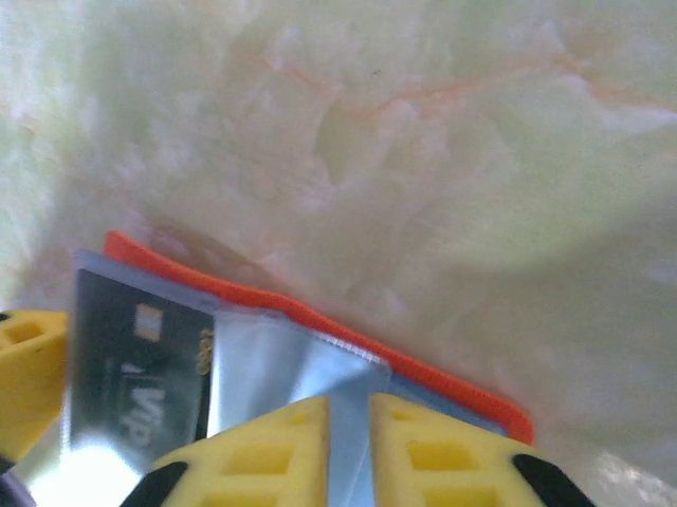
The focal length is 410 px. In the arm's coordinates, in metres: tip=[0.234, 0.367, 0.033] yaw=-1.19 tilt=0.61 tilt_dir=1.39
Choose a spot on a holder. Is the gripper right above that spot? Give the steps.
Holder: at (317, 317)
Where the gripper would land: (378, 389)
Gap right in the image ≈ -0.021 m
Gap up in the image ≈ 0.016 m
Image right, in the arm's axes = (cos(yaw), sin(yaw)) = (cos(-1.19), sin(-1.19)) = (0.372, -0.928)
Image up, in the arm's axes = (-sin(yaw), cos(yaw)) = (0.928, 0.372)
Move = gap right × image right + gap up × image up = -0.021 × (0.372, -0.928) + 0.016 × (0.928, 0.372) = (0.007, 0.025) m
Target = tip + move = (0.234, 0.367) + (0.007, 0.025) = (0.241, 0.392) m
Length of the move = √(0.007² + 0.025²) = 0.026 m
Lined up (within 0.02 m)? 0.026 ≥ 0.02, so no
